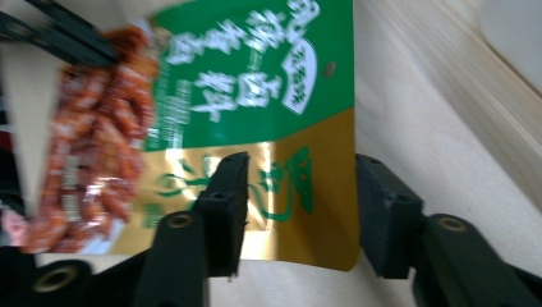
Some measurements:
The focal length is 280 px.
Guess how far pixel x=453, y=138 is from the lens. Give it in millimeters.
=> Approximately 126 mm
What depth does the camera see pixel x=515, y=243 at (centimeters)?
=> Approximately 11 cm
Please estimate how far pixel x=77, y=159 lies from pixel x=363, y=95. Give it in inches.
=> Approximately 7 in
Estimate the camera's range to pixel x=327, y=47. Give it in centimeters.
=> Approximately 14 cm
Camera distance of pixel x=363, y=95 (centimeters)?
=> Approximately 14 cm
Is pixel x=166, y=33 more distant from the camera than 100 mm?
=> Yes
